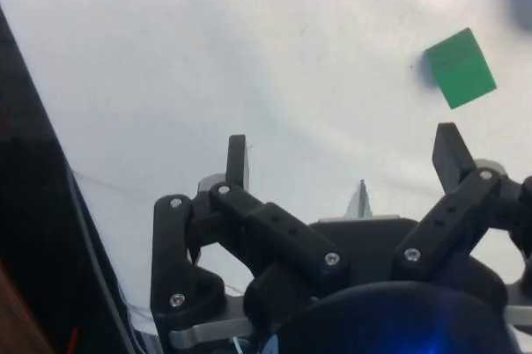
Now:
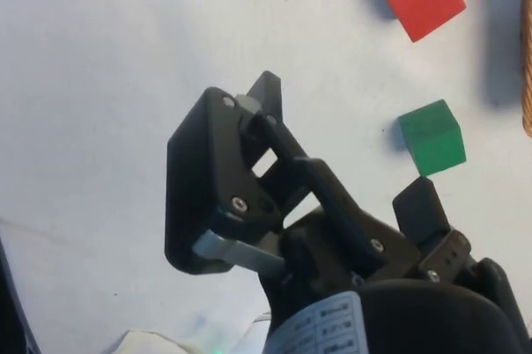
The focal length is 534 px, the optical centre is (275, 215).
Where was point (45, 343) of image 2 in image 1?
[133, 294]
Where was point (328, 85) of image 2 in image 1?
[345, 25]
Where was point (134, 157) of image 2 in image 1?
[179, 113]
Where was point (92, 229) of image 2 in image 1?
[154, 184]
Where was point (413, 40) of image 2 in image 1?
out of view
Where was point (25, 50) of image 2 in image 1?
[75, 21]
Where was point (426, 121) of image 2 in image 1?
[450, 51]
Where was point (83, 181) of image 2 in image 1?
[140, 139]
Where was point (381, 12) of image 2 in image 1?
out of view
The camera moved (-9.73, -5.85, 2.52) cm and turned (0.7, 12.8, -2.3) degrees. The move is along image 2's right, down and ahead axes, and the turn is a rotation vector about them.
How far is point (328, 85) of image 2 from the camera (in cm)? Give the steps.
Same point in image 1: (345, 25)
Lens distortion: small
Corrected for the turn = (345, 25) rotated by (-0.7, -12.8, 2.3) degrees = (233, 34)
Disparity in x = 233 - 328 = -95 px
Pixels from centre = 233 - 275 = -42 px
Depth = (focal length · move right - pixels from centre · move ahead) / disparity = (534 · (-9.73) - (-42) · 2.52) / (-95) = (-5195.82 - (-105.84)) / (-95) = -5089.98 / (-95) = 53.6 cm
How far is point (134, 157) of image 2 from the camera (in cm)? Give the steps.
Same point in image 1: (179, 113)
Lens distortion: small
Corrected for the turn = (179, 113) rotated by (-0.7, -12.8, 2.3) degrees = (53, 107)
Disparity in x = 53 - 134 = -81 px
Pixels from centre = 53 - 275 = -222 px
Depth = (focal length · move right - pixels from centre · move ahead) / disparity = (534 · (-9.73) - (-222) · 2.52) / (-81) = (-5195.82 - (-559.44)) / (-81) = -4636.38 / (-81) = 57.2 cm
